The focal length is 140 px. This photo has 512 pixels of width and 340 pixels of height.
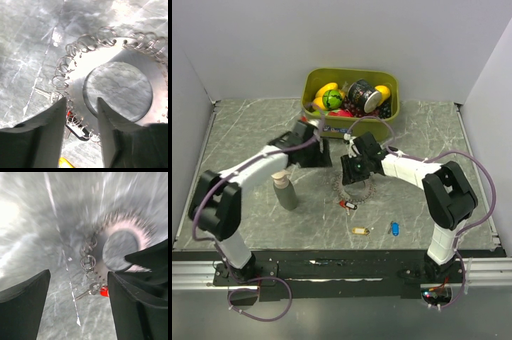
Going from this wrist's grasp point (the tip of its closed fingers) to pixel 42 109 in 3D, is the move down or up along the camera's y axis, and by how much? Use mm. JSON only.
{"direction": "down", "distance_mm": 25}

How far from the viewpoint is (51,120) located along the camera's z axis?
0.086 meters

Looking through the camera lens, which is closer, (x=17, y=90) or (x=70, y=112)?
(x=70, y=112)

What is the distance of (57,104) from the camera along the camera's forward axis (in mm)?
120

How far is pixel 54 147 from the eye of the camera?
93mm

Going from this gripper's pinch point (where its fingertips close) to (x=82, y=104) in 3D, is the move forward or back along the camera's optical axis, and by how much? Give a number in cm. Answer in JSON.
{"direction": "forward", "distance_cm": 5.1}

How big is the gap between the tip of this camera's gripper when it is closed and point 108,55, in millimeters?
62

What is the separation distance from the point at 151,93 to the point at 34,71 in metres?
0.168

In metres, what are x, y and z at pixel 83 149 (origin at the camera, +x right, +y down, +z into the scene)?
(-0.001, 0.110, 0.231)

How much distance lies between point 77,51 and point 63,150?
0.602 feet

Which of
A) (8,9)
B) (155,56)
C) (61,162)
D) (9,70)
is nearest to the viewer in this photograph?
(155,56)

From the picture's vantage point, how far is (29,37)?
0.643ft

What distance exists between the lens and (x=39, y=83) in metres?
0.218

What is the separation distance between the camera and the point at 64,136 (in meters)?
0.237

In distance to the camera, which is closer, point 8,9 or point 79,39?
point 79,39

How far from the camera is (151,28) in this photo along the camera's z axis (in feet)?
0.451

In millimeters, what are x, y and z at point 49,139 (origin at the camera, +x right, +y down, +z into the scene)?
(-20, 33, 81)

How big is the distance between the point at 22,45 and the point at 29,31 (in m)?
0.025

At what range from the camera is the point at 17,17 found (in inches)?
7.56

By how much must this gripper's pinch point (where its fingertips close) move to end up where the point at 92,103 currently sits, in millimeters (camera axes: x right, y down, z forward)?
(14, 10, 44)

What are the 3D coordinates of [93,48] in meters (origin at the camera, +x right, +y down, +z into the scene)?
(0.012, -0.043, 0.166)

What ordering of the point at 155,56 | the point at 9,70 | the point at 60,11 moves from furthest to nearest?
1. the point at 9,70
2. the point at 60,11
3. the point at 155,56

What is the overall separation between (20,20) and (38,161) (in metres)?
0.189

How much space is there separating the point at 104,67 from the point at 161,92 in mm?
71

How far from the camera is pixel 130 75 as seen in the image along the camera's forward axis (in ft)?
0.528

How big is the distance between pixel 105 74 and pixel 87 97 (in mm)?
44

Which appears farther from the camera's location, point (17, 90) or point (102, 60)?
point (17, 90)
